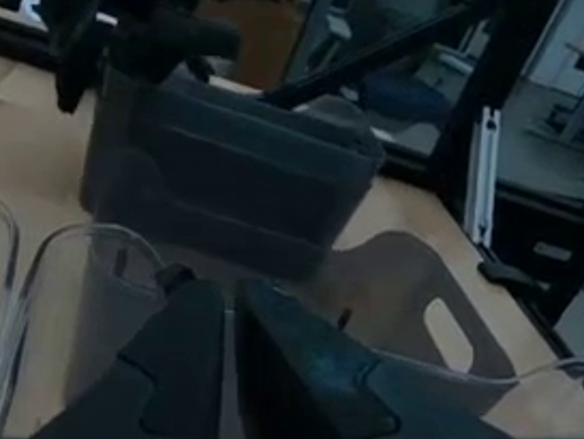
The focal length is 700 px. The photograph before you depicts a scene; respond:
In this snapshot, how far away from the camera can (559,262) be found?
0.879m

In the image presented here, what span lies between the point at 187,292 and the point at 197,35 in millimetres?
325

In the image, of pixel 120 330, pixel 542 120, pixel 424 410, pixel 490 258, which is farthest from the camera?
pixel 542 120

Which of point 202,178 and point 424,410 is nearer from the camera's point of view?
point 424,410

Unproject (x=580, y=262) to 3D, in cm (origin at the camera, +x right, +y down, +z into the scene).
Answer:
(33.1, 4.9, 87.8)

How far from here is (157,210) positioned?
0.451 m

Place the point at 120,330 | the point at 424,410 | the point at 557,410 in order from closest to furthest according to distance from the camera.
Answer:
the point at 424,410 < the point at 120,330 < the point at 557,410

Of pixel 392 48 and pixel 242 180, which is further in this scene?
pixel 392 48

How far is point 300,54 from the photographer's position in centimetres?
263.2

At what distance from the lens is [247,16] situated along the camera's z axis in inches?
99.06

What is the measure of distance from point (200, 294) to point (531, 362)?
504 millimetres

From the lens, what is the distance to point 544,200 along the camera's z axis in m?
0.867

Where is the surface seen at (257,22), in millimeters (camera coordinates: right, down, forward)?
(-130, -724, 2536)

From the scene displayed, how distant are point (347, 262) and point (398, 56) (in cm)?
37.2

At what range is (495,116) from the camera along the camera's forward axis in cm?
79.0

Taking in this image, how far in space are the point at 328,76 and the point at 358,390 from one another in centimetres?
73.6

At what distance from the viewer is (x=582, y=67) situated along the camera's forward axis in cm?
446.5

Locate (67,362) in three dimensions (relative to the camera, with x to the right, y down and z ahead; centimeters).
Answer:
(-11.2, 7.2, 33.4)

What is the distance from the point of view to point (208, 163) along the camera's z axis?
0.446 m

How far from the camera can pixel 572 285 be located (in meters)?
0.884

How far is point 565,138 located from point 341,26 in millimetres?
1893

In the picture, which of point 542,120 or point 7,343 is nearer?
point 7,343

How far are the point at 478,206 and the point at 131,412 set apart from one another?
0.727 metres
